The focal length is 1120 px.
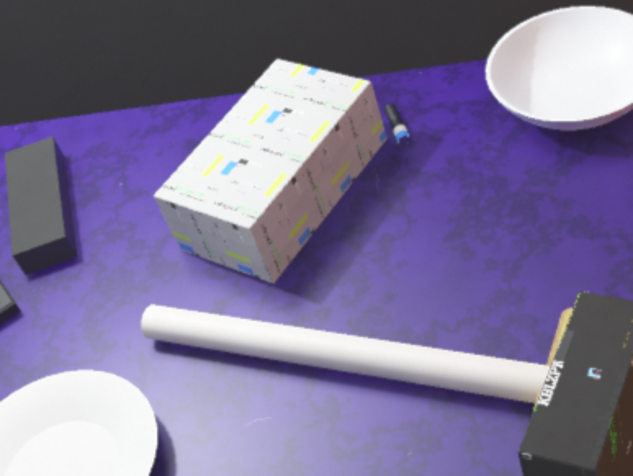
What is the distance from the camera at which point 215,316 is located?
81.2 cm

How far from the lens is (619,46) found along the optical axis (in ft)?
2.996

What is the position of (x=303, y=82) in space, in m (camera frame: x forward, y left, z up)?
(0.905, 0.010, 0.125)

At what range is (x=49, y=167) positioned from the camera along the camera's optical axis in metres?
0.974

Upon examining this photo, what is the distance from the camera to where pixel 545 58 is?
93.4cm

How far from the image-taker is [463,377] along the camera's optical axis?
72.5 centimetres

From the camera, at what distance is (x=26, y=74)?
1362 millimetres

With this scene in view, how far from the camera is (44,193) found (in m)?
0.952

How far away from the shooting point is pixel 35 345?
871 millimetres

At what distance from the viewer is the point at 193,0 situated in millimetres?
1261
